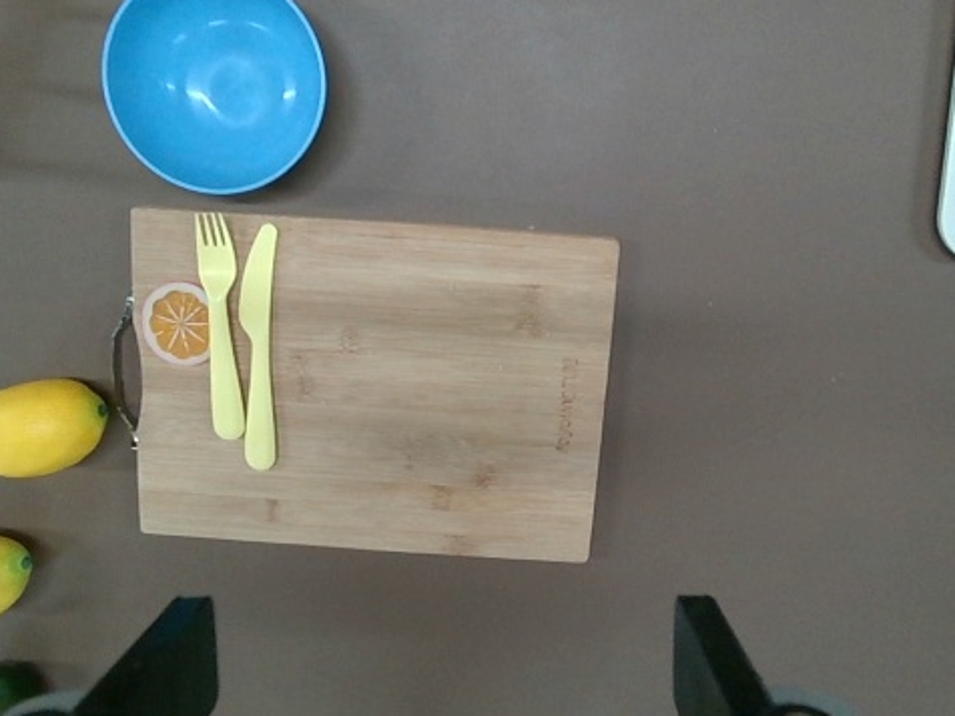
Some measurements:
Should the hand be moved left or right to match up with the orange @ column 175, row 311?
left
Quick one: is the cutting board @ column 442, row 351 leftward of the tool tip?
yes
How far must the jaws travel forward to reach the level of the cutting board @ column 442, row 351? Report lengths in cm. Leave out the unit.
37.5
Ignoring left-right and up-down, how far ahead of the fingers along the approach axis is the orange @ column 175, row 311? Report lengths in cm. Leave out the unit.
36.8
